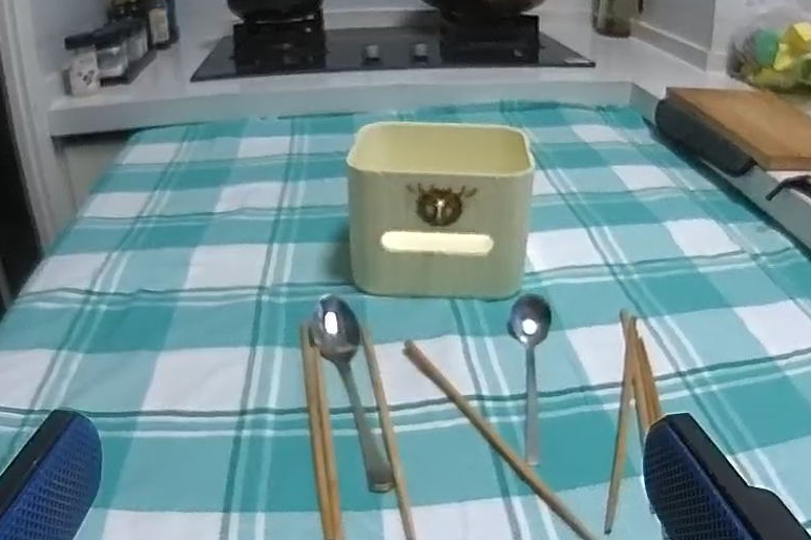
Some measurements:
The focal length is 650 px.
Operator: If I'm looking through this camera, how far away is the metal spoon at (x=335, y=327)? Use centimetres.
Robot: ~52.5 centimetres
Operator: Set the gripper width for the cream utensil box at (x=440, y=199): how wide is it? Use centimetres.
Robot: ~15.5 centimetres
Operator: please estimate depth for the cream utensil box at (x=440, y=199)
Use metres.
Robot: ~0.544 metres
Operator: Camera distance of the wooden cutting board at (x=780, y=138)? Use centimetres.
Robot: ~73.3 centimetres
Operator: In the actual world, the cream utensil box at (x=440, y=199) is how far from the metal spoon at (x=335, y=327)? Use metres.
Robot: ~0.138 metres
